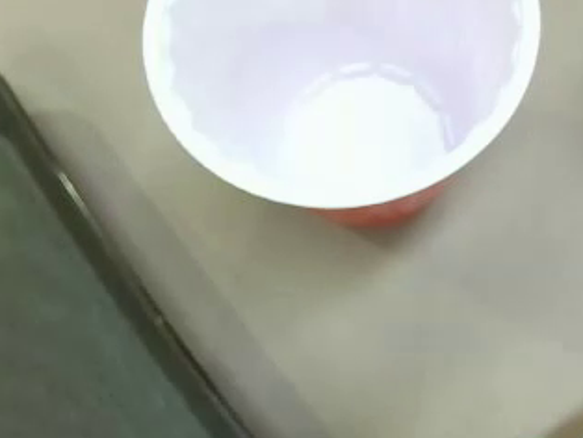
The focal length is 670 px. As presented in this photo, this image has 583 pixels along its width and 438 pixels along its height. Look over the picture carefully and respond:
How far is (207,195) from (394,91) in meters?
0.082

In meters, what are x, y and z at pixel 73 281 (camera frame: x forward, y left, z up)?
(0.257, 0.086, -0.025)

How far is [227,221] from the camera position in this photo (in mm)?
255

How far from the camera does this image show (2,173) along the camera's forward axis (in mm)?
273

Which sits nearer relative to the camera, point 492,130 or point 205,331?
point 492,130

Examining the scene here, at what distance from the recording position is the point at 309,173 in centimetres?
25.1

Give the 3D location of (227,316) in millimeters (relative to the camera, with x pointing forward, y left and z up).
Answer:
(247, 24, -36)

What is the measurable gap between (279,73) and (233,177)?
92 mm

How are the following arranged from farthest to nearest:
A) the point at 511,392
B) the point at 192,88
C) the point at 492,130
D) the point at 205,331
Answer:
the point at 205,331, the point at 511,392, the point at 192,88, the point at 492,130

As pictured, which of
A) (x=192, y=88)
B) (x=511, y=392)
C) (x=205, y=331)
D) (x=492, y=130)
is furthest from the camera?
(x=205, y=331)

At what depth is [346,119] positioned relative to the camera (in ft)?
0.836

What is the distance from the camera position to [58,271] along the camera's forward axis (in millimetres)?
259

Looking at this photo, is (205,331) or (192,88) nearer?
(192,88)

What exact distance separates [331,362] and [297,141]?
83mm

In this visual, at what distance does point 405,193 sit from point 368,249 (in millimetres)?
101

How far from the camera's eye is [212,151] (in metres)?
0.152

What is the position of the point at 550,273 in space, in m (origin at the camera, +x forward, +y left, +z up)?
(0.231, -0.094, -0.020)

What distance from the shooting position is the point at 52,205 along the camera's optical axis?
0.264 meters

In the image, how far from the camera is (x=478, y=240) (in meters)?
0.238

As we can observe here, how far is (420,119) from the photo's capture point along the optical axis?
0.249 m

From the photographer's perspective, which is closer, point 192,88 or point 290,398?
point 192,88

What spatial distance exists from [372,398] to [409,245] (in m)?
0.056

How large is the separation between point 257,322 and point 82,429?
0.081 m
